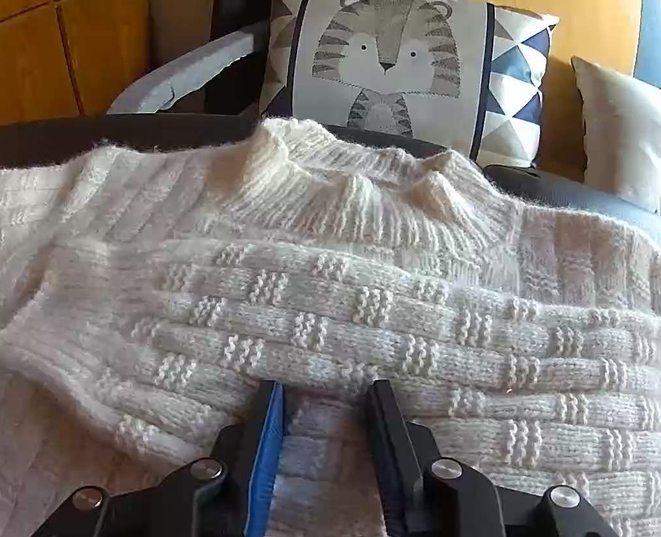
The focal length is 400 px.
Prompt: What's the 3D distance the tiger pillow at 393,55 to the cream knit sweater at 329,314?
Response: Around 0.585m

Prompt: What's the 3D distance the spot at pixel 422,427 to the spot at pixel 384,403?
Response: Around 0.012m

Prompt: What's the 3D distance the spot at pixel 518,255 to the spot at pixel 342,347?
Response: Around 0.105m

Prompt: What's the 3D distance the spot at pixel 563,477 to the spot at pixel 595,385?
Response: Around 0.038m

Prompt: Estimate depth: the tiger pillow at 393,55.
Response: Around 0.577m

